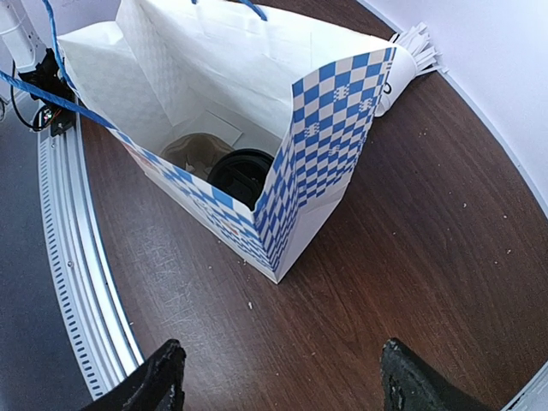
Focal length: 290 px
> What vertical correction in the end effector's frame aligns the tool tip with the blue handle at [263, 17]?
up 13.7 centimetres
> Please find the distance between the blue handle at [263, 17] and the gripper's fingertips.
20.7 centimetres
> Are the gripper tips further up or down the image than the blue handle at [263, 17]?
down
